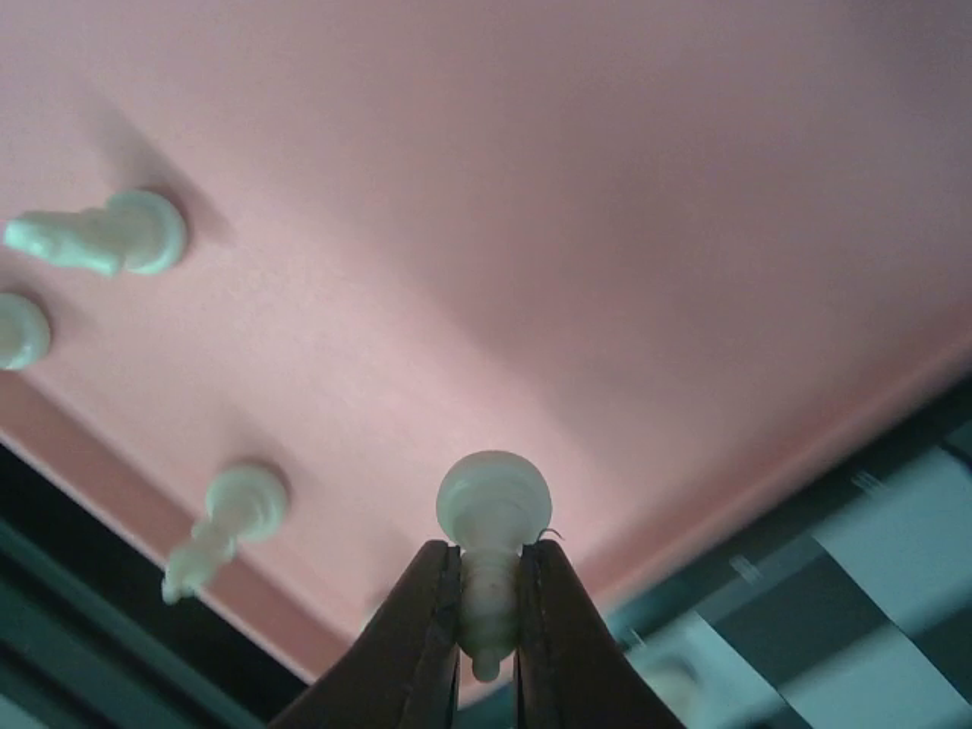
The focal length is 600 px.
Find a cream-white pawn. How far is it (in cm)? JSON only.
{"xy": [25, 330], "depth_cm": 13.4}
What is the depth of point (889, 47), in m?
0.110
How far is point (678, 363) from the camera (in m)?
0.132
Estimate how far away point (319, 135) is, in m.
0.122
